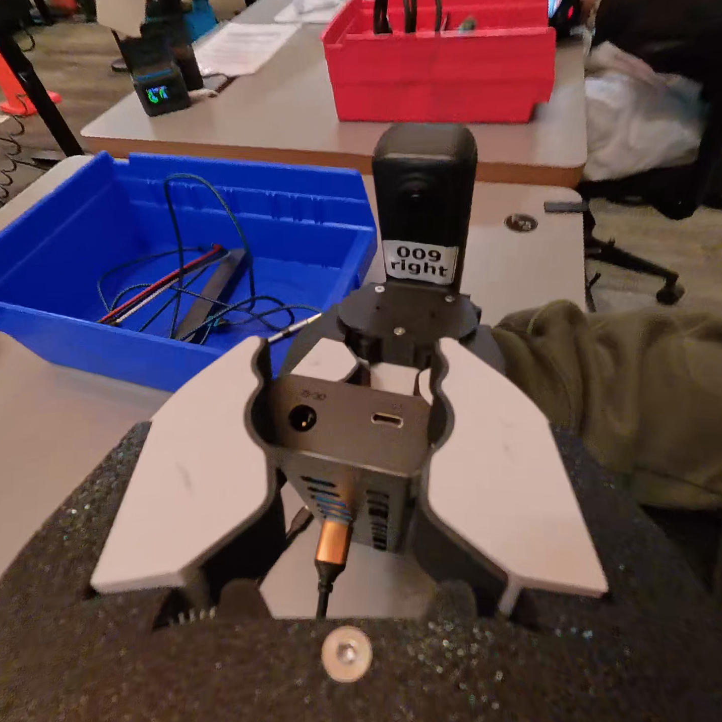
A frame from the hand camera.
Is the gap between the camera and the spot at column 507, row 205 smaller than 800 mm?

yes

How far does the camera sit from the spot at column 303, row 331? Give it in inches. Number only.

8.5

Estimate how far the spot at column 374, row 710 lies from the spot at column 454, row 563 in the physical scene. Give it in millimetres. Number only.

29

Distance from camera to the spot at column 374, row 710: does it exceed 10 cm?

no

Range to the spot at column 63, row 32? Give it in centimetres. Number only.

372.7

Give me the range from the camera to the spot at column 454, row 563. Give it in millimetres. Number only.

68

